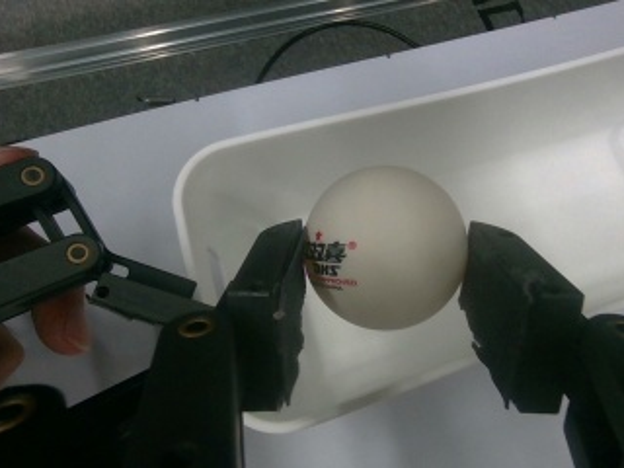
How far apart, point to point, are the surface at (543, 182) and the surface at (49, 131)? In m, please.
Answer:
About 1.155 m.
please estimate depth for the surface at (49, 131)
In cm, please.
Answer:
About 107.4 cm.
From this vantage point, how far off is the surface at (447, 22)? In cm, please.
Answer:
About 111.5 cm.
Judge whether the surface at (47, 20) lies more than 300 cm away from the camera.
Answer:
No.
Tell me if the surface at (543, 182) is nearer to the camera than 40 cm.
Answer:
Yes.
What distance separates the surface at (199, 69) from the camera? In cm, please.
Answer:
About 111.0 cm.
